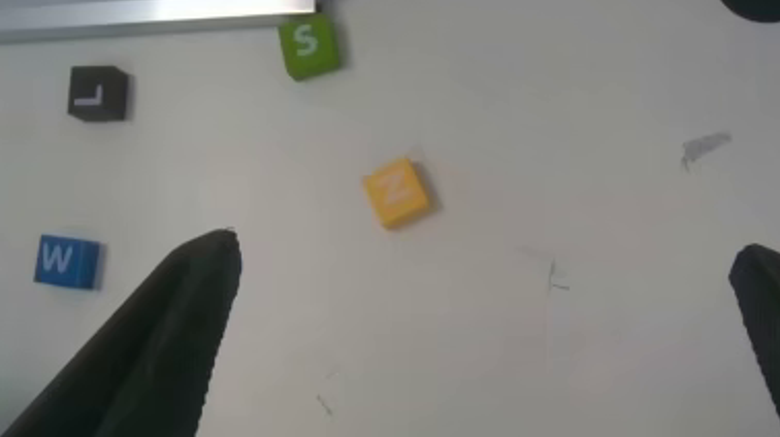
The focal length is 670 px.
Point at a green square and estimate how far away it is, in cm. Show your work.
Location: (310, 56)
Edges: (303, 18), (314, 74)
Size in the image = sqrt((314 - 303)^2 + (74 - 18)^2) = 57 px
True size ≈ 3.3 cm
Distance from the camera = focal length * true size / size in the image = 670 * 3.3 / 57 = 38.8 cm
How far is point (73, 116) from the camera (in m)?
0.40
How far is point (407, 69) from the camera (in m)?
0.39
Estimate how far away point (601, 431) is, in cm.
35.7
